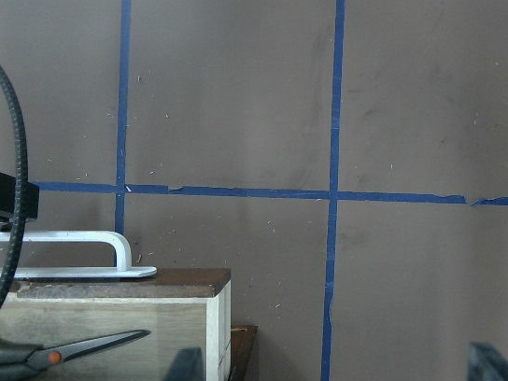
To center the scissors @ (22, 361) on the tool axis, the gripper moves 221 mm left and 81 mm down.
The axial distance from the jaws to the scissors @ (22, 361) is 153 mm.
